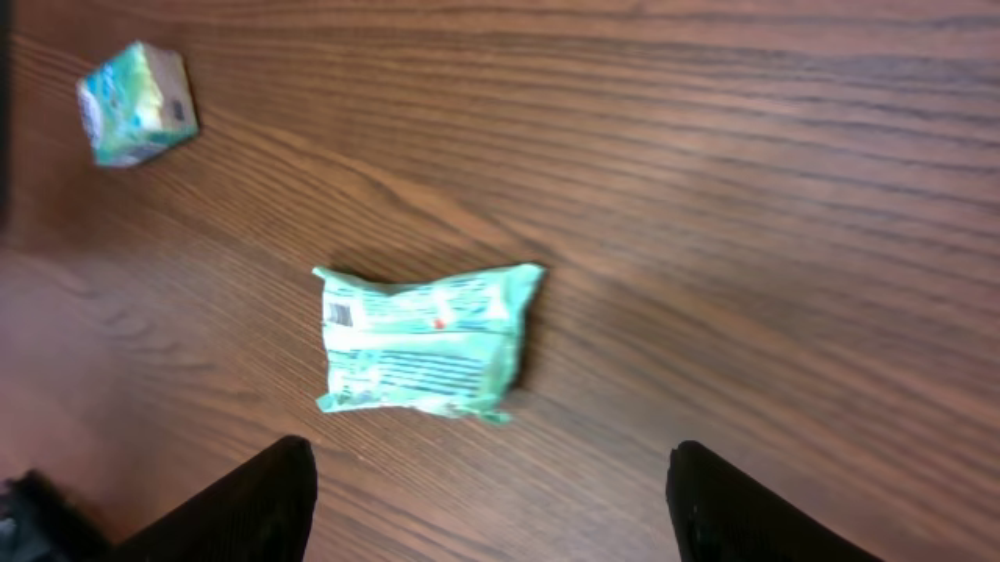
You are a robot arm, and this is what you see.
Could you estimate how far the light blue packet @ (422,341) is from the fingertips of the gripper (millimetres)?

Roughly 147 millimetres.

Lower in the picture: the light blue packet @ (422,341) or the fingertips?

The fingertips.

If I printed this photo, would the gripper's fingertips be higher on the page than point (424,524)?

Yes.

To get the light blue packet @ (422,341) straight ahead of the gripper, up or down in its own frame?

Down.

